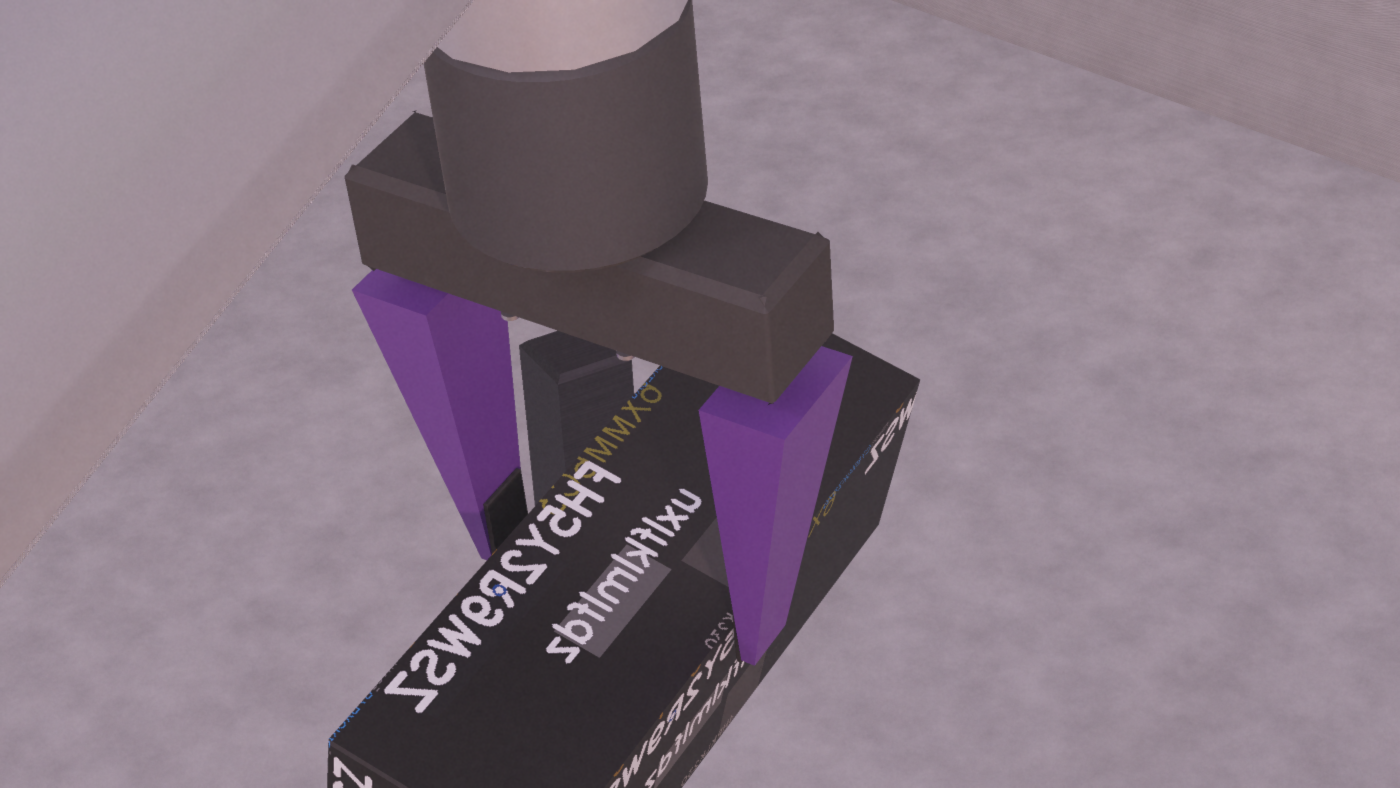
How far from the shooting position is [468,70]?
21.87 inches

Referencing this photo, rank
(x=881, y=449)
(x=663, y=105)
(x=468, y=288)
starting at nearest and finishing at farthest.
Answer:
(x=663, y=105) < (x=468, y=288) < (x=881, y=449)

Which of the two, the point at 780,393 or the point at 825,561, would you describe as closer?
the point at 780,393

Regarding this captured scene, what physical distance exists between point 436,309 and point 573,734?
0.113 m

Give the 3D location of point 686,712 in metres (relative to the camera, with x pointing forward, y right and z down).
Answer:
(0.671, -0.004, 0.084)

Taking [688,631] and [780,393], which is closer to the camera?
[780,393]

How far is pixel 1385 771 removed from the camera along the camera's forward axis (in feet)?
7.453

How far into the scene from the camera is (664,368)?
0.725m

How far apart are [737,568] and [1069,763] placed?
170.9 centimetres

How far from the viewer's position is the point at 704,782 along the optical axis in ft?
7.548

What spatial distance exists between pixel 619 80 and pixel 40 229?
29.7 cm

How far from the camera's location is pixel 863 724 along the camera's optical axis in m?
2.358

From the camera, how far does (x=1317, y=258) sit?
3026mm

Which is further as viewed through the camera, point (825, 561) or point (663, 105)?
point (825, 561)

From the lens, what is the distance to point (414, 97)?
3499mm

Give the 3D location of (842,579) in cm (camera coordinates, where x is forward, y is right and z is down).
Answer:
(254.4, 14.2, 18.5)

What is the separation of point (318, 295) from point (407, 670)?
2.453 metres

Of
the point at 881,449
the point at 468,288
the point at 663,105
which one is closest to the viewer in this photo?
the point at 663,105

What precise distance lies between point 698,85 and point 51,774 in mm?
1911

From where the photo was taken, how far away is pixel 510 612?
0.661 metres

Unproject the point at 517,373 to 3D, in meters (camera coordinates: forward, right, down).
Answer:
(2.893, -0.207, -0.023)

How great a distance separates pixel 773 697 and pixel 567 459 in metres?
0.932

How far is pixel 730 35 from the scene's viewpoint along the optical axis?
3620 millimetres
